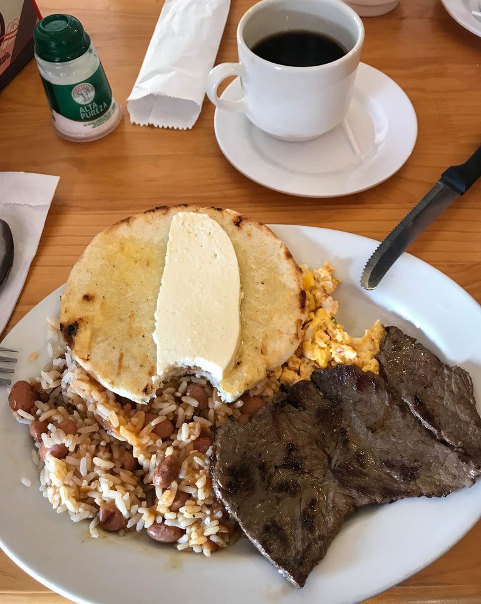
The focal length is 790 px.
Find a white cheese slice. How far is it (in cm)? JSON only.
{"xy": [197, 300], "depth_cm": 47.7}
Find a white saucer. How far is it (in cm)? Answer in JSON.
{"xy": [332, 151], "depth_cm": 56.4}
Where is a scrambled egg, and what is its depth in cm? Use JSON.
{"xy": [328, 333], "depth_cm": 48.5}
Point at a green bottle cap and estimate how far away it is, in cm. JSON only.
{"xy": [60, 38], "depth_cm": 52.2}
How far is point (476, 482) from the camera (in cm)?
42.6
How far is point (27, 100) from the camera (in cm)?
63.2
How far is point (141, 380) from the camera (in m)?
0.464
